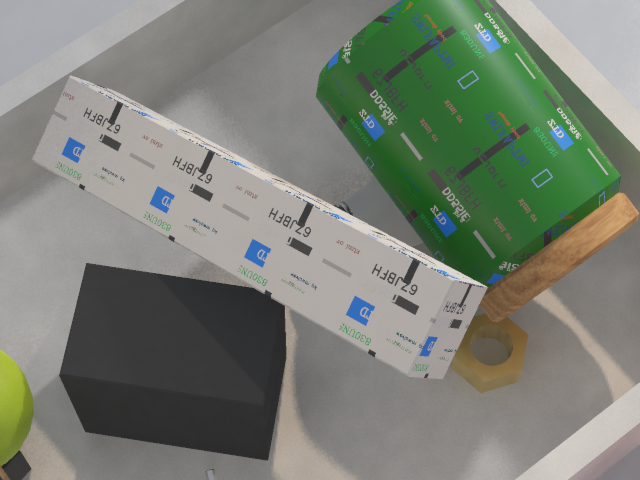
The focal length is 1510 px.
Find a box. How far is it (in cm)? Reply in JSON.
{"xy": [175, 361], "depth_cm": 63.2}
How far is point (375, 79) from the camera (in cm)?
64.5
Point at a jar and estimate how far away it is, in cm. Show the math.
Location: (475, 147)
Endpoints: (378, 16), (568, 271)
Size in pixels = sqrt((568 - 378)^2 + (271 - 16)^2) = 318 px
Actual size: about 13.5 cm
Distance from the camera = focal length * actual size / size in pixels = 1510 * 13.5 / 318 = 64.1 cm
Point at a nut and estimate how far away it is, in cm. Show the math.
Location: (488, 373)
Endpoints: (476, 388), (509, 319)
Size in pixels = sqrt((509 - 476)^2 + (388 - 319)^2) = 76 px
Actual size: about 3.6 cm
Distance from the camera = focal length * actual size / size in pixels = 1510 * 3.6 / 76 = 71.5 cm
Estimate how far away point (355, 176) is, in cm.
76.1
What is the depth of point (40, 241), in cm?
74.5
